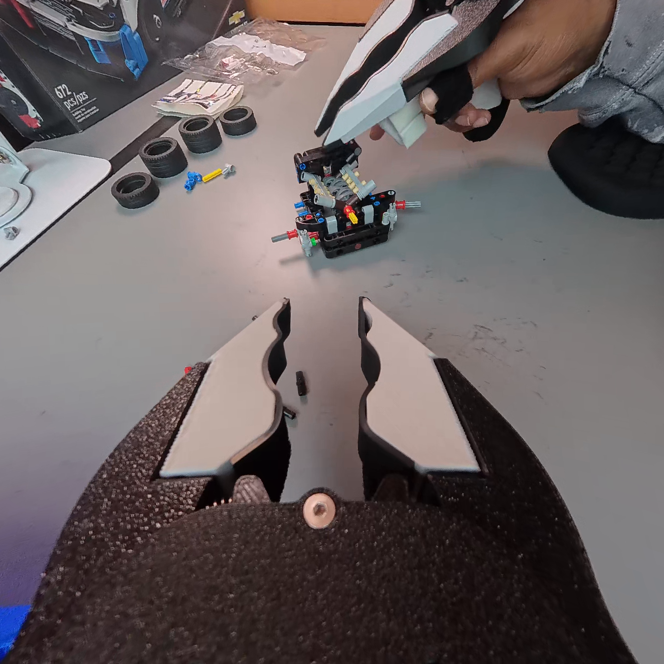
> Nearer to camera: the small black pin located at (301, 383), or point (374, 151)? Answer in a sentence.
Looking at the small black pin located at (301, 383) and point (374, 151), the camera sits closer to the small black pin located at (301, 383).
> Nearer to camera: the grey table located at (467, 323), or the sticker sheet located at (201, 93)? Answer in a sentence.
Looking at the grey table located at (467, 323) and the sticker sheet located at (201, 93), the camera sits closer to the grey table.
> Nearer to camera: point (129, 287), or the dark product box located at (72, 54)? Answer in a sentence.
Looking at point (129, 287) and the dark product box located at (72, 54), the camera sits closer to point (129, 287).
> Nearer to camera: point (420, 496), or point (301, 335)? Answer in a sentence.
Looking at point (420, 496) and point (301, 335), the camera sits closer to point (420, 496).
> Nearer to camera: point (463, 386), or point (43, 279)? Answer in a sentence.
Looking at point (463, 386) and point (43, 279), the camera sits closer to point (463, 386).
